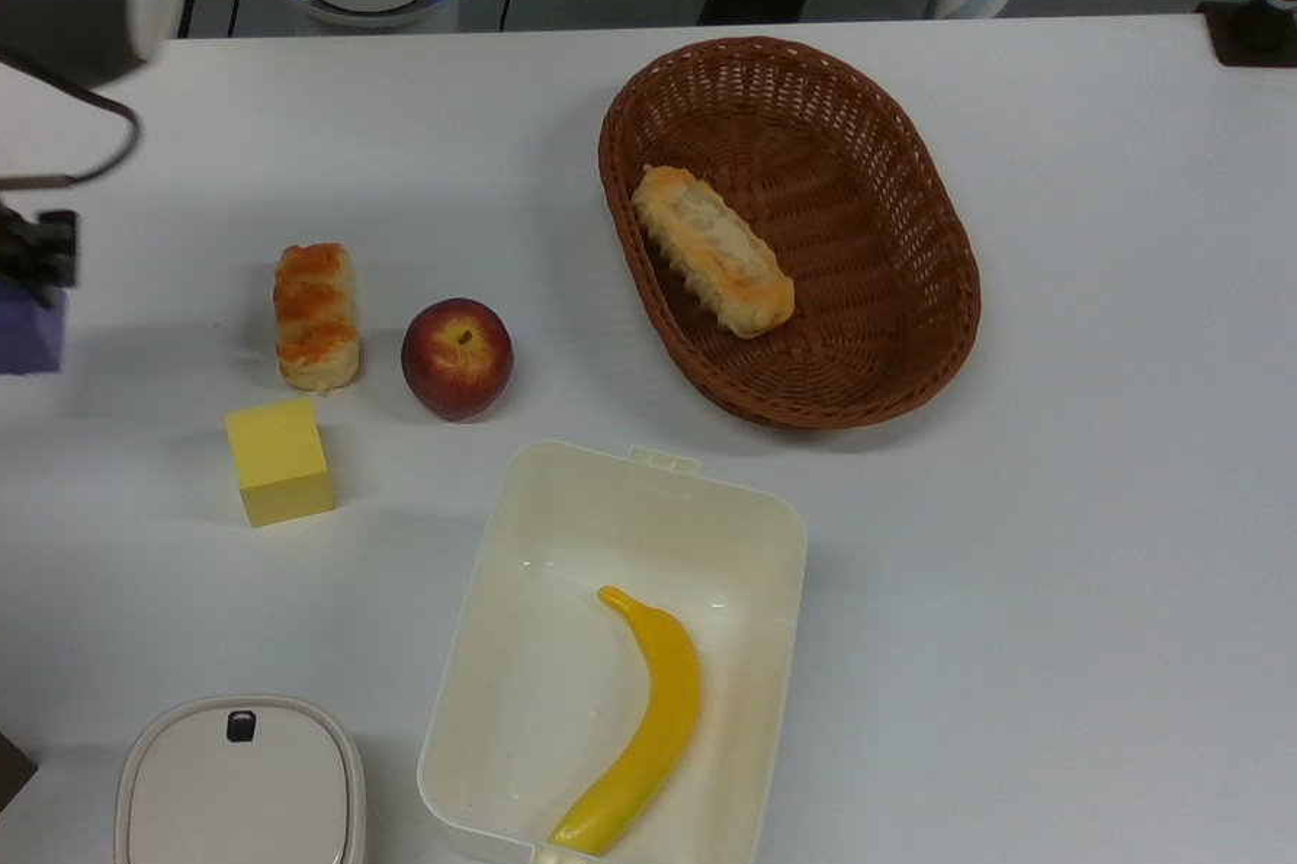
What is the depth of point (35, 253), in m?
0.784
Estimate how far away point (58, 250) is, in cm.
73.5
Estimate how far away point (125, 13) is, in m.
0.545
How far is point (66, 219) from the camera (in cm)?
73.5
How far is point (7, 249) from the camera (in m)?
0.726
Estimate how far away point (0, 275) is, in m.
0.749
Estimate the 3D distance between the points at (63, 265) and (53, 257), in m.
0.007
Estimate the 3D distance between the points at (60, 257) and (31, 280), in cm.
5.0
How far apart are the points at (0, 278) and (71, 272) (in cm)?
4.0
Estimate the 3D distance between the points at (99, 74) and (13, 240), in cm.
18.4
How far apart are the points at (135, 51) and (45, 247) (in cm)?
21.0
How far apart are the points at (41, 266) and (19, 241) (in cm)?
5.7
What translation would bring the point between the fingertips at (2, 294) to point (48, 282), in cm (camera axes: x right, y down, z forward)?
4.2, -0.1, -3.8
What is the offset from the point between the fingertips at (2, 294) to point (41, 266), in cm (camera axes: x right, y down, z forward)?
4.1, -0.9, -4.7
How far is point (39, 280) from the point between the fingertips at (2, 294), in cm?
6.4
